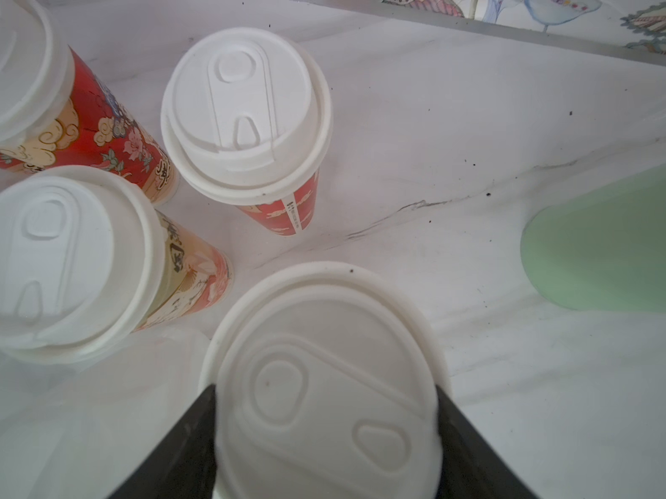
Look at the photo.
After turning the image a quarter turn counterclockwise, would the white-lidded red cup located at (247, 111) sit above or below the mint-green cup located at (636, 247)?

Below.

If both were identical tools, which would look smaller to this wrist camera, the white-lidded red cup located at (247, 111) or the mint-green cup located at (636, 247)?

The mint-green cup.

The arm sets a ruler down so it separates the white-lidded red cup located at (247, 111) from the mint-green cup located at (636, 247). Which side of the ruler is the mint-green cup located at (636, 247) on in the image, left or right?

Right.

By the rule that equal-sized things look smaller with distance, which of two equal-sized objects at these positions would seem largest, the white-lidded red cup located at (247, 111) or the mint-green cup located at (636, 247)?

The white-lidded red cup.

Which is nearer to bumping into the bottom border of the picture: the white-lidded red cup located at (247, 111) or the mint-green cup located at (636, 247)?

The mint-green cup.

